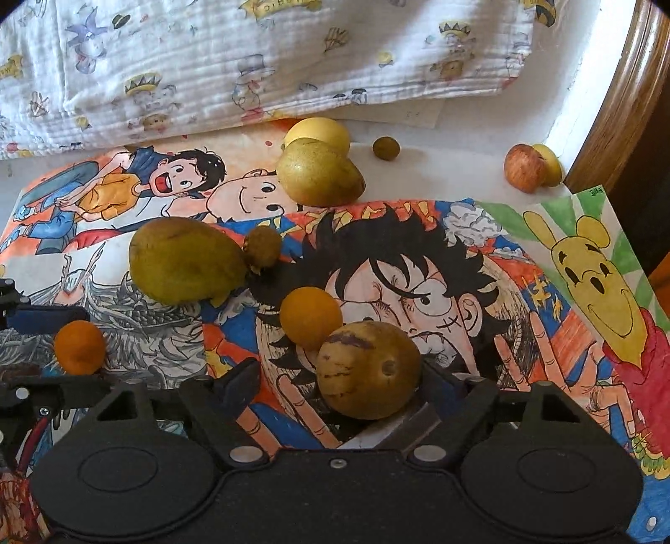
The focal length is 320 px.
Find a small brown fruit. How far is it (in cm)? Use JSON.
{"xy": [262, 246], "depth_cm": 19.1}
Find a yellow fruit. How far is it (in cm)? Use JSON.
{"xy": [548, 162], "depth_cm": 32.9}
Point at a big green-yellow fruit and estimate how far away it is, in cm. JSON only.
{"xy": [184, 262], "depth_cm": 14.8}
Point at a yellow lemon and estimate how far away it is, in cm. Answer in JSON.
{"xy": [320, 132], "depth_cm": 24.6}
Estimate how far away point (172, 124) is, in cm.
24.2
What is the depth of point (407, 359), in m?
0.14
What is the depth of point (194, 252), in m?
0.15
